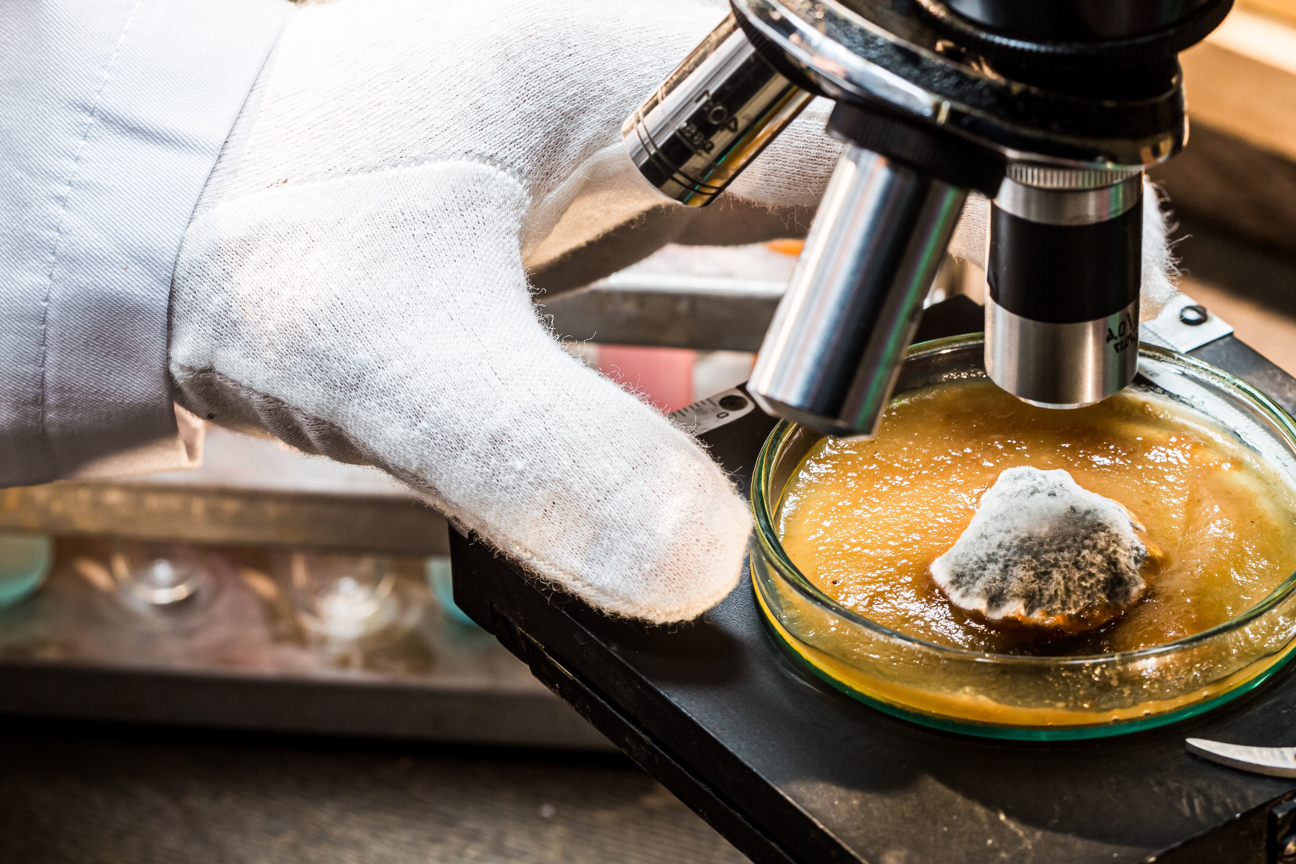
Question: Between the white cotton glove seen at (447, 248) and the petri dish seen at (1056, 674), how far is it? Report lengths in cm. Roughly is fine.
Answer: The direct distance between the petri dish seen at (1056, 674) and the white cotton glove seen at (447, 248) works out to 12 cm.

Question: Let me know the depth of the petri dish. Report lengths in cm. Roughly is fine.
Answer: From where the picture was taken, the petri dish is about 50 cm away.

Question: Where along the depth axis is the glass petri dish rim, counting from the camera? Report lengths in cm. Roughly is fine.
Answer: The distance between the camera and the glass petri dish rim comes out to 50 cm.

Question: Tell me the distance from the viewpoint to the surface at (1291, 629). Report lengths in cm. Roughly is fine.
Answer: Along the camera's viewing axis, the surface at (1291, 629) is 51 cm out.

